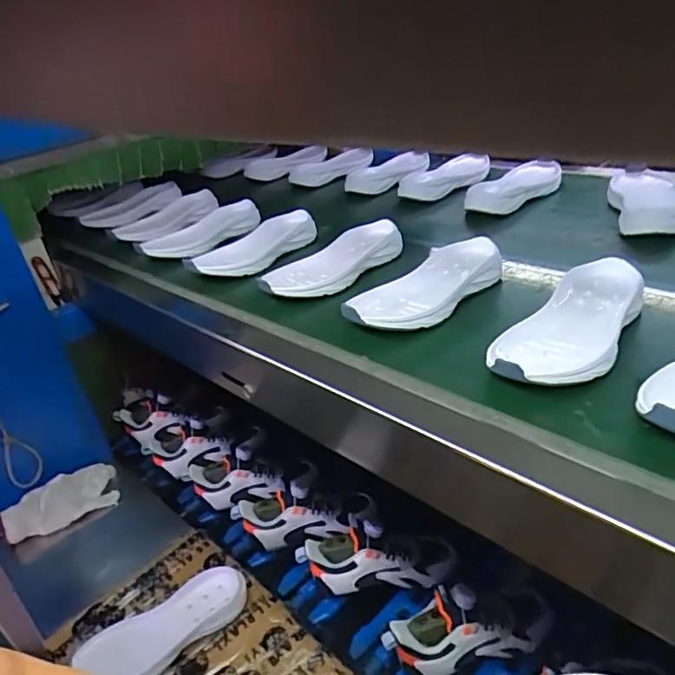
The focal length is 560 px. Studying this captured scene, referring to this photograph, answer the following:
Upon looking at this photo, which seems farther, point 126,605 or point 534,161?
point 534,161

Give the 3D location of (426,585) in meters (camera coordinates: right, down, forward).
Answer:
(0.119, 0.330, 0.746)

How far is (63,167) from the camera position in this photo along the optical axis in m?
0.895

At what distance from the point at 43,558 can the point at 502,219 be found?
888 millimetres

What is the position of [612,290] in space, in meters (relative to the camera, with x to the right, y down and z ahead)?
(0.261, -0.045, 0.532)

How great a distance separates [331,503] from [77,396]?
520 millimetres

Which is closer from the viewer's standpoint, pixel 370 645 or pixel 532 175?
pixel 370 645

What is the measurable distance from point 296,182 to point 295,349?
643 millimetres

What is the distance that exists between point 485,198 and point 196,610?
27.17 inches

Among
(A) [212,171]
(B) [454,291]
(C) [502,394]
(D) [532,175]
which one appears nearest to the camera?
(C) [502,394]

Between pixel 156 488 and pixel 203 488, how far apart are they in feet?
0.484

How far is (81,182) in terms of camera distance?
91.5 centimetres

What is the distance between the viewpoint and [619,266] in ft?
1.744

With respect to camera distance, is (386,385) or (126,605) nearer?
(386,385)

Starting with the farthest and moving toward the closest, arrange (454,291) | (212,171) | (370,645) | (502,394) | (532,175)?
(212,171) > (532,175) > (370,645) > (454,291) > (502,394)

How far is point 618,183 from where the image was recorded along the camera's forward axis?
79.4cm

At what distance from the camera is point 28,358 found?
0.979 meters

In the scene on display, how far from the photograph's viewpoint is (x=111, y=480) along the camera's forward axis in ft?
3.225

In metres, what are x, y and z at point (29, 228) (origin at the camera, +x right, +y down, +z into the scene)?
(-0.491, -0.174, 0.893)

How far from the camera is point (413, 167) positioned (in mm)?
1049

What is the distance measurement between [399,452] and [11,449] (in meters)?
0.640

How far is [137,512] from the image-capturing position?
36.75 inches

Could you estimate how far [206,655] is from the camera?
0.691m
